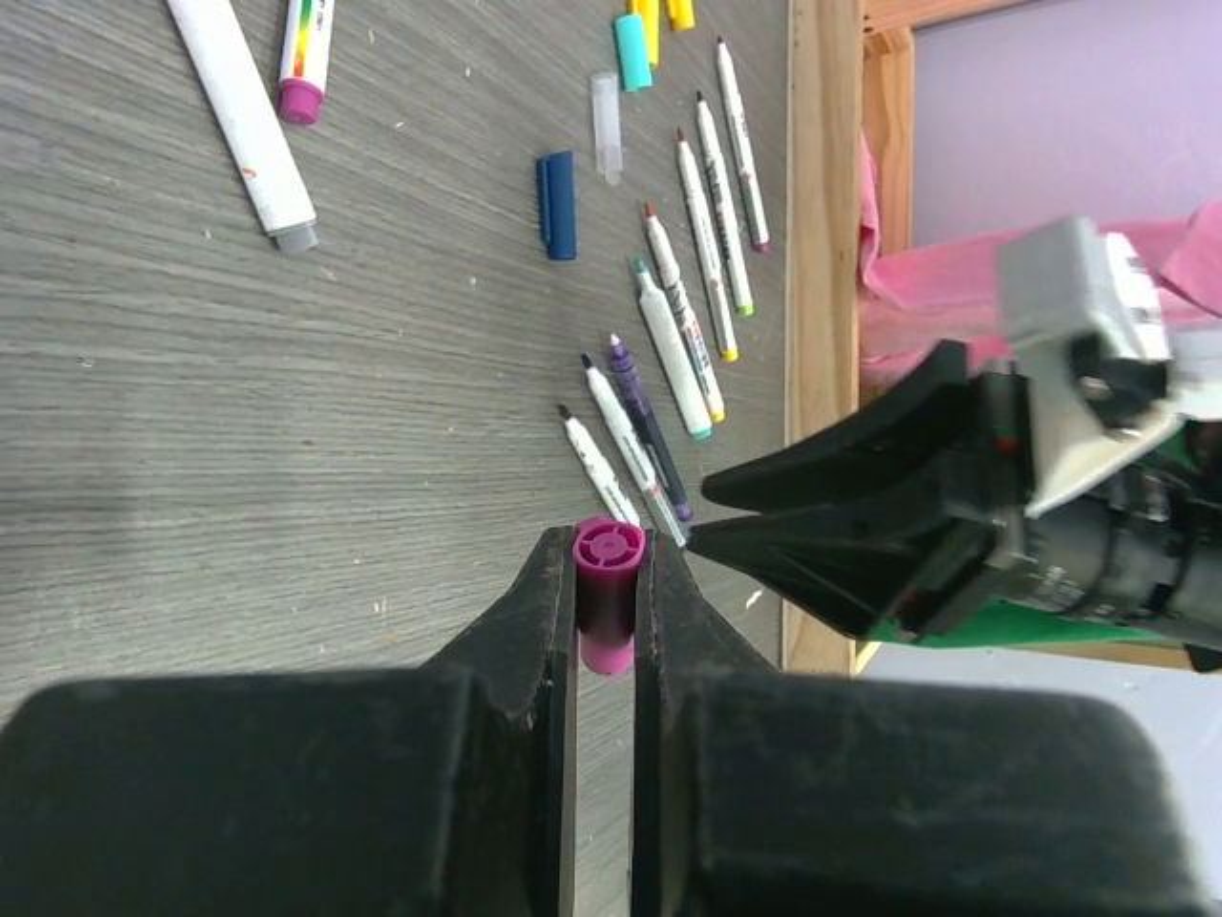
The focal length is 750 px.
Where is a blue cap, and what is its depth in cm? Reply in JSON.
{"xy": [558, 195], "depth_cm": 28.9}
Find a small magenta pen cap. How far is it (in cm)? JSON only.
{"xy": [608, 549], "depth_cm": 12.6}
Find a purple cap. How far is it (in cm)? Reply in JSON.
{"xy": [298, 96], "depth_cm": 18.8}
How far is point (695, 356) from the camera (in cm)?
40.6
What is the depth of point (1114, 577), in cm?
24.2
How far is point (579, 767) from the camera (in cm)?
32.5
